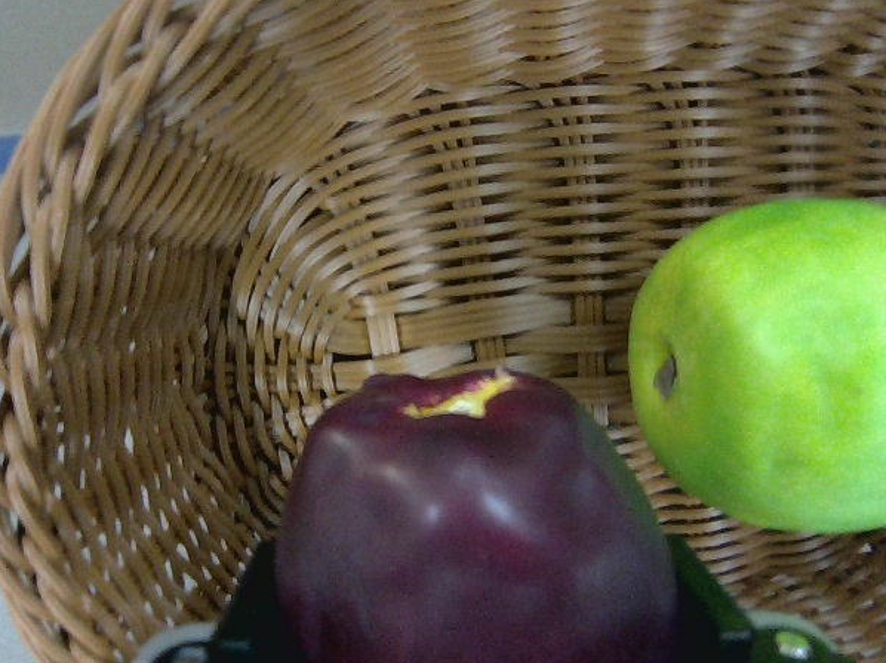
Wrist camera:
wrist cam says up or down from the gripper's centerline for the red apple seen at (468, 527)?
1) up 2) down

1

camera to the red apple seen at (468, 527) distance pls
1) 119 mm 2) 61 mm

1

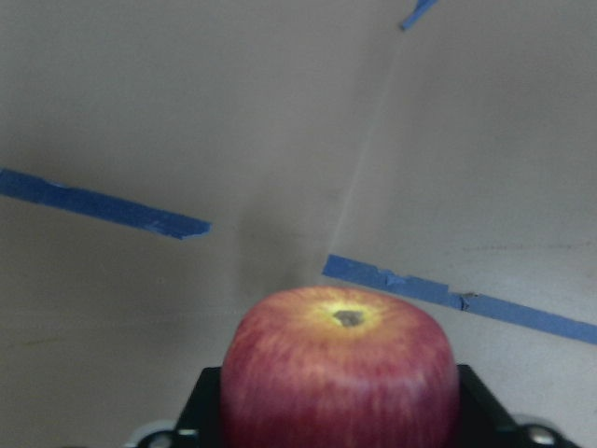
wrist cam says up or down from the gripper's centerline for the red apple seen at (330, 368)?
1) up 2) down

1

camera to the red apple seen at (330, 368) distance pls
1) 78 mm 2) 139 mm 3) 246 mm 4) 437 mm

2

